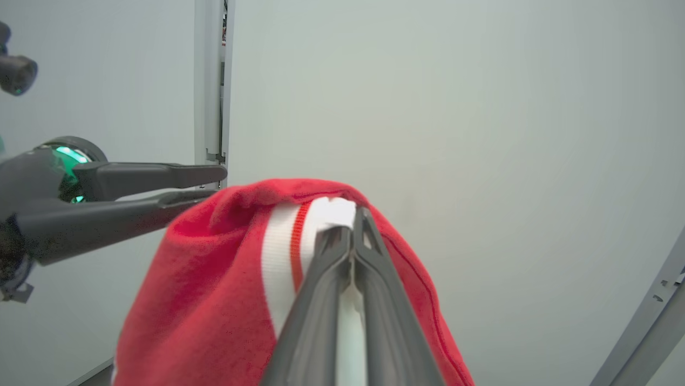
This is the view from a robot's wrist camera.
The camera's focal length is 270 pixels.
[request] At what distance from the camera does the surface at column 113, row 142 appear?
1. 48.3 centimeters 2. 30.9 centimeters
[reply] 1.
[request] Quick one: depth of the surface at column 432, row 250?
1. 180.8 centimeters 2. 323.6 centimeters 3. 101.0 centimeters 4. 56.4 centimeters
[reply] 4.
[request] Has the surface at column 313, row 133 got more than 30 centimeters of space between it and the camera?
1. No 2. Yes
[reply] 2.
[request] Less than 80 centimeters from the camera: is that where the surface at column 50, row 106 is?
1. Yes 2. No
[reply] 1.
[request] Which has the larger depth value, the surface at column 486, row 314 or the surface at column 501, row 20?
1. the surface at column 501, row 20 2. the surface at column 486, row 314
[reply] 2.
